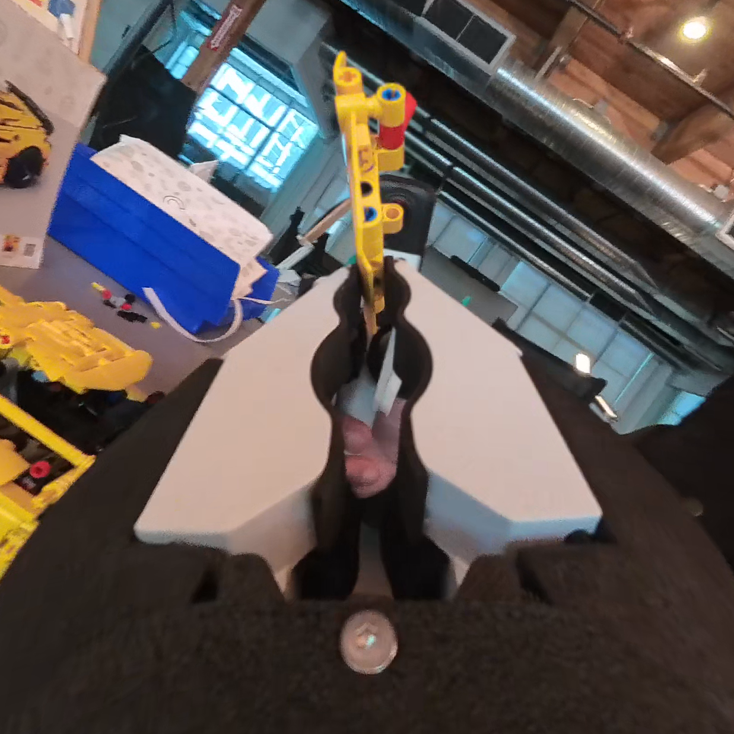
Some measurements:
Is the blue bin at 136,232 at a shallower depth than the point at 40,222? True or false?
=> false
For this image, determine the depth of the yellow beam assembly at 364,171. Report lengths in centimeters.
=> I'd estimate 11.9 cm.
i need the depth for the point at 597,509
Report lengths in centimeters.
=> 6.9 cm.
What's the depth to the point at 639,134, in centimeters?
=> Close to 383.4 cm.
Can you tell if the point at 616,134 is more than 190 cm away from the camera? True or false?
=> true
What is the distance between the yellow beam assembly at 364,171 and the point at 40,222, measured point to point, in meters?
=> Estimated: 0.441 m.
